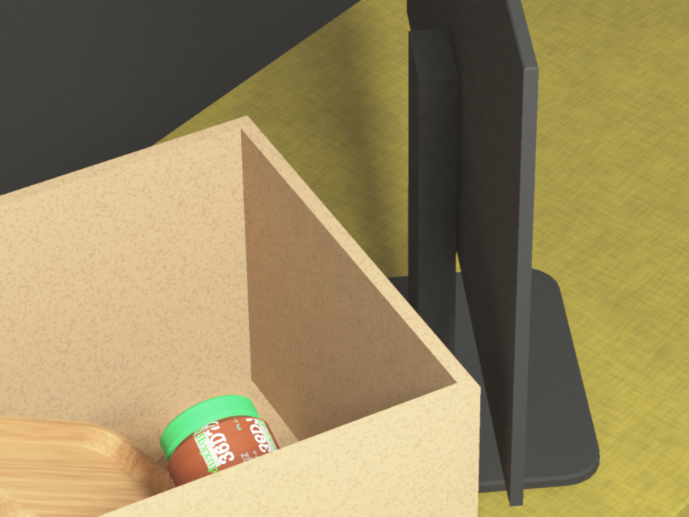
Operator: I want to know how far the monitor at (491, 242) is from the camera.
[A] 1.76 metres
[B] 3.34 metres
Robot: [A] 1.76 metres
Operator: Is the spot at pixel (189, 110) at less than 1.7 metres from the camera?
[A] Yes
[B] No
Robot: [B] No
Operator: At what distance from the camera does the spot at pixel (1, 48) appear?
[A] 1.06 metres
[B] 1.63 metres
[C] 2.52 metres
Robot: [C] 2.52 metres
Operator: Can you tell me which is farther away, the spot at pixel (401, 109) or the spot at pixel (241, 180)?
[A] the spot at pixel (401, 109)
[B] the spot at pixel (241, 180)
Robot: [A] the spot at pixel (401, 109)
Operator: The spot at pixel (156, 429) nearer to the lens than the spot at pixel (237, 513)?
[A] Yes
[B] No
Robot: [B] No
